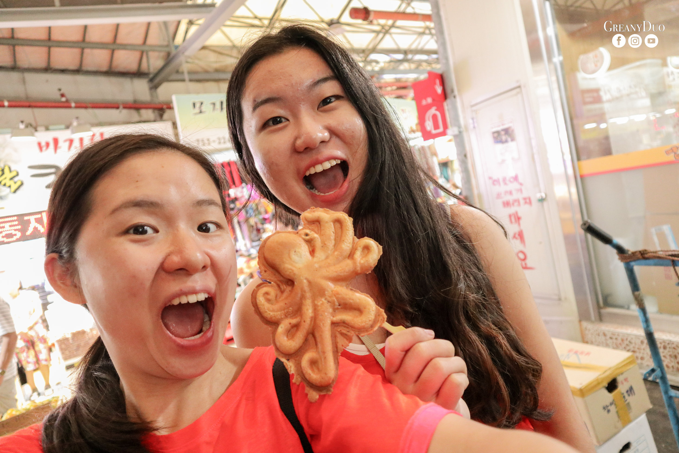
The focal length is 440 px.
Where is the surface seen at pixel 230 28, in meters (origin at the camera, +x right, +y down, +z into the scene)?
(-2.14, -3.88, 8.57)

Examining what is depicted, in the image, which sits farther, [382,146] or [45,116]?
[45,116]

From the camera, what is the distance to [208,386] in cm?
115

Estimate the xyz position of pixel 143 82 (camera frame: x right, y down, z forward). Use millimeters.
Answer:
(-4039, -2957, 8977)

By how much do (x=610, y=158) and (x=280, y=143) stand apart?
153 inches

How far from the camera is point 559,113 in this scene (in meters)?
4.36

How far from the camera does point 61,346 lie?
5.21 m

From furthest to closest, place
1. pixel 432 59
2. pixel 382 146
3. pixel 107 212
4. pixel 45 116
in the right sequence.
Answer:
pixel 432 59
pixel 45 116
pixel 382 146
pixel 107 212

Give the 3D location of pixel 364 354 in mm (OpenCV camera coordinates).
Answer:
(72, 369, 1260)

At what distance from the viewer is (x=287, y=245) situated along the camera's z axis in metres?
1.00

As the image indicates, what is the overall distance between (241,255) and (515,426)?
4.84 metres

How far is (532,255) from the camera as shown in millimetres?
4691

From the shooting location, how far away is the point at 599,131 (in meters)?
4.20

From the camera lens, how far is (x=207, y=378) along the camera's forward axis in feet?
3.82

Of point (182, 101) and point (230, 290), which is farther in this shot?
point (182, 101)

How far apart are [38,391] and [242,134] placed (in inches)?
210

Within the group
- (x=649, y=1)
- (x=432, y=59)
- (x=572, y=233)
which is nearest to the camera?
(x=649, y=1)

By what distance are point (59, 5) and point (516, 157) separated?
19.7 ft

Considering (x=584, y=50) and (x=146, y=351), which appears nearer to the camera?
(x=146, y=351)

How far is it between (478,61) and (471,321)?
408cm

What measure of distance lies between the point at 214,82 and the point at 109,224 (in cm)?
980

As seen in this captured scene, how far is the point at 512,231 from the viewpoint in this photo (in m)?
4.84

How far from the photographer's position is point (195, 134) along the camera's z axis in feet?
17.8
